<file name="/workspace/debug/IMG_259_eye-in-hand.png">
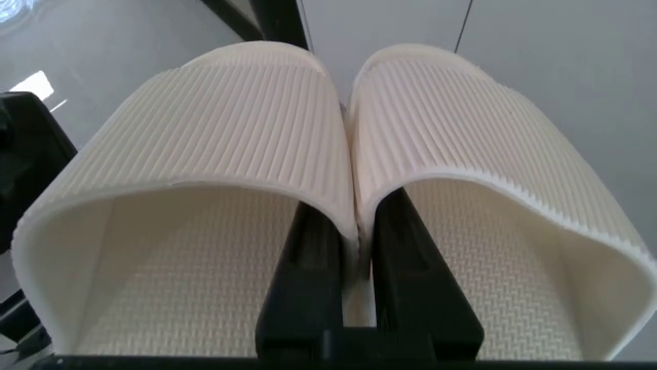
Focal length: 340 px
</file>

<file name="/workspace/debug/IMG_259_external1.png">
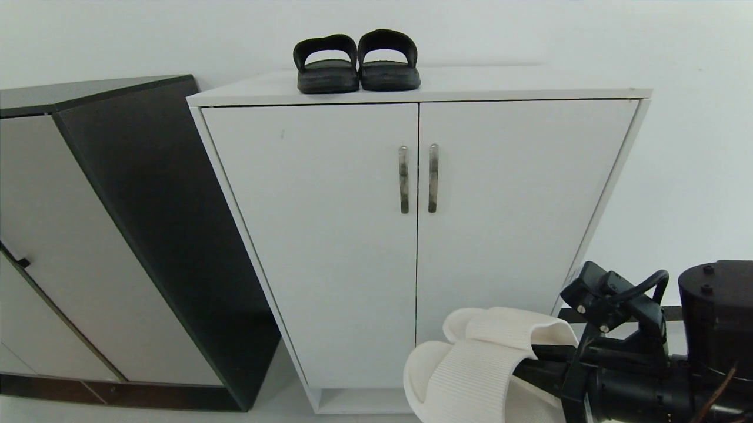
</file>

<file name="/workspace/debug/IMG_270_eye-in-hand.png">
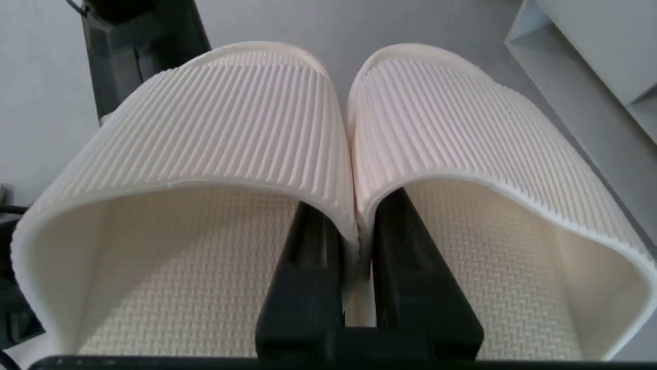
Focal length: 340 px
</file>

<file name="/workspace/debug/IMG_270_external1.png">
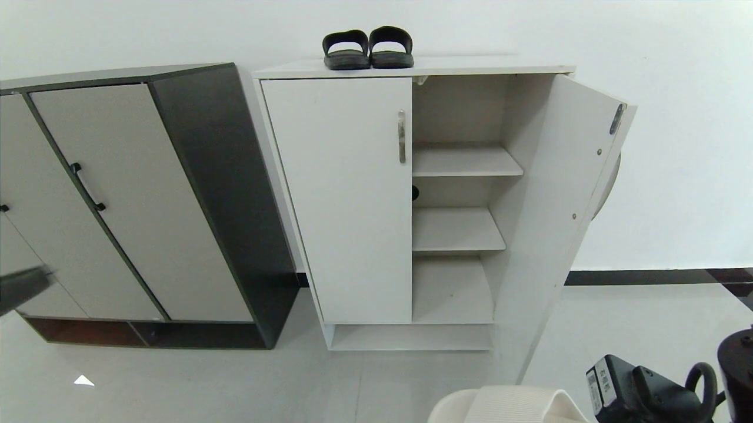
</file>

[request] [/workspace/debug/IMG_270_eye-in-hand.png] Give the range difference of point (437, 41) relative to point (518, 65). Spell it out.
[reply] Thirteen centimetres.
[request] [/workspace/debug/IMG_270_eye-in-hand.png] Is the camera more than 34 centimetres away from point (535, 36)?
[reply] Yes.
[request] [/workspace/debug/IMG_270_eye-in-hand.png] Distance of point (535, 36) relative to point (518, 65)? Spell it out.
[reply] Nine centimetres.
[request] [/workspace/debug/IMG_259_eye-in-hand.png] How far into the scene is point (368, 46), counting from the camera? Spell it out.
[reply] Sixty-seven centimetres.
